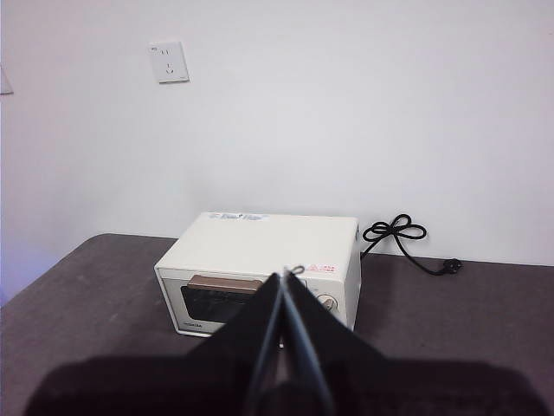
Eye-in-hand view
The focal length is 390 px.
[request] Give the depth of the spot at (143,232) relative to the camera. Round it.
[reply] Approximately 120 centimetres
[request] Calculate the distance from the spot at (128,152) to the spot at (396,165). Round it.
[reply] Approximately 70 centimetres
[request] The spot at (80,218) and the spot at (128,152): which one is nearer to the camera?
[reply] The spot at (128,152)
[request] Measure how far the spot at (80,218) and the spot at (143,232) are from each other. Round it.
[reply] Approximately 22 centimetres
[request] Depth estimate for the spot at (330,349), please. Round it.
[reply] Approximately 8 centimetres
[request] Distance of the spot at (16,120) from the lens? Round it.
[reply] Approximately 111 centimetres
